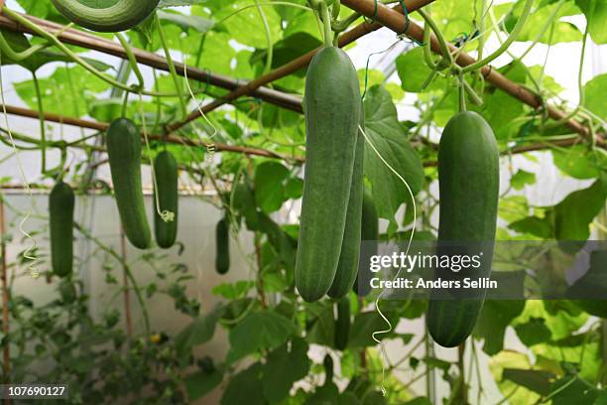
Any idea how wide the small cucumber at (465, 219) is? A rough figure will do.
6cm
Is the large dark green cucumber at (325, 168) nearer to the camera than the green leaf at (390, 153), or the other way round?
The large dark green cucumber
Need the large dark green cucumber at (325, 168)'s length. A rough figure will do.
21cm
